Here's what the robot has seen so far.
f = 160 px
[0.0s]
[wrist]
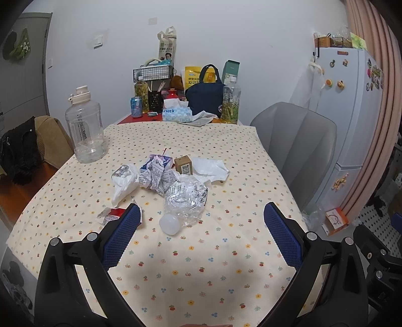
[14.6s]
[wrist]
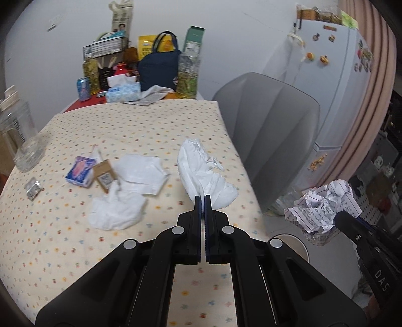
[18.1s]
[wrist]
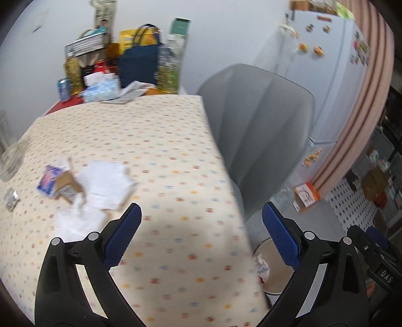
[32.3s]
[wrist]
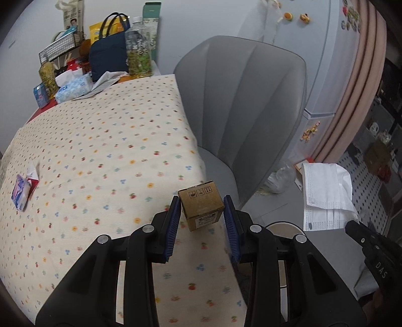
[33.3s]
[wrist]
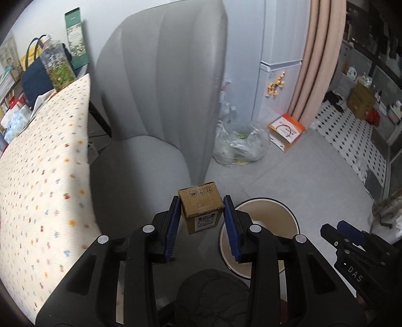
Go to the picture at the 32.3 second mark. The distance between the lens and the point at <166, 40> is 26.6 in.
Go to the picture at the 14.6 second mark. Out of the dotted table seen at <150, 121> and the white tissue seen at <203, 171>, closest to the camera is the white tissue.
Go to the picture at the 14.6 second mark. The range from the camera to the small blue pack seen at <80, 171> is 8.5 in.
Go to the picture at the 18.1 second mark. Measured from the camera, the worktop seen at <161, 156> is 11.2 in away.
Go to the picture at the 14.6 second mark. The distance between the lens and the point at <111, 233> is 7.0 in.
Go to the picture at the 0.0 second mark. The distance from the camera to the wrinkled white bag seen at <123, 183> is 10.8 in.
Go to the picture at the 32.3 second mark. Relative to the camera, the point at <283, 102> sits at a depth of 12.8 in.
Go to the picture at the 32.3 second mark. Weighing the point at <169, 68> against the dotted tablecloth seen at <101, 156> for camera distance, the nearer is the dotted tablecloth seen at <101, 156>.
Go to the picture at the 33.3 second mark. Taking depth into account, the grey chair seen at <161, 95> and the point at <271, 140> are 36.1 in apart.
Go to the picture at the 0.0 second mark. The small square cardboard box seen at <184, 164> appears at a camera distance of 12.8 in.
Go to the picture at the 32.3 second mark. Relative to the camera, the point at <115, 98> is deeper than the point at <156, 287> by 9.2 in.
